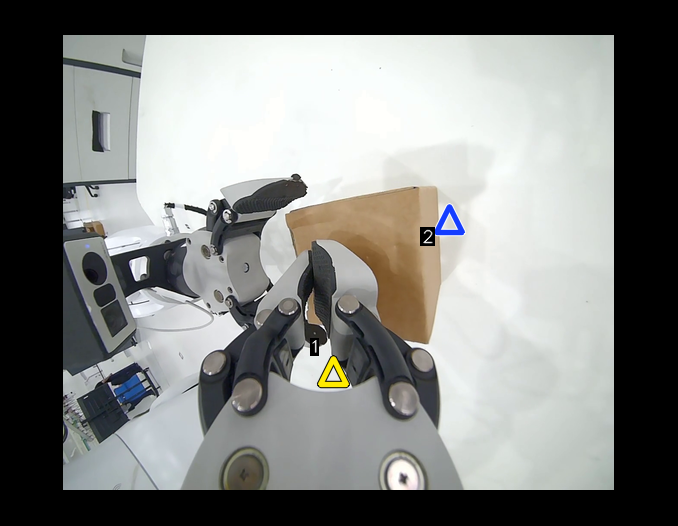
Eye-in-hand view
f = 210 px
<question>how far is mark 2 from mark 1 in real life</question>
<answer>about 23.5 cm</answer>
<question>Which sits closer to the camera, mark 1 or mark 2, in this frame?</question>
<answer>mark 2</answer>
